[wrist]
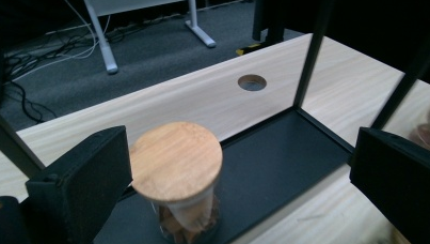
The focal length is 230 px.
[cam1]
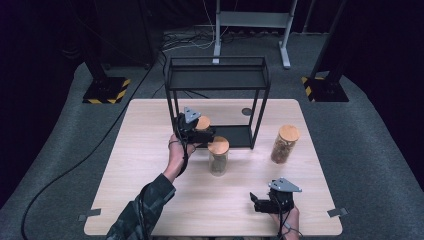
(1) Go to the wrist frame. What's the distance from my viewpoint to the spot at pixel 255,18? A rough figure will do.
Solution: Around 1364 millimetres.
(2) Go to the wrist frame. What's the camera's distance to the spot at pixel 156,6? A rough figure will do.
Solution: Around 2069 millimetres.
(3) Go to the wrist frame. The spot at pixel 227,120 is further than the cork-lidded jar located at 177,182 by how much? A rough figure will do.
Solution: Around 186 millimetres.
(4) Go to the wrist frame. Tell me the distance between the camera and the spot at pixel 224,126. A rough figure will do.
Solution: Around 326 millimetres.
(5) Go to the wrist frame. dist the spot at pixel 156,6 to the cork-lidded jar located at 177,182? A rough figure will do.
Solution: Around 2250 millimetres.
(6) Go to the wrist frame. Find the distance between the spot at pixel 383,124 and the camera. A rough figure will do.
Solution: Around 222 millimetres.
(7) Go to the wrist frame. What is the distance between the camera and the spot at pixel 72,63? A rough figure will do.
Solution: Around 1651 millimetres.
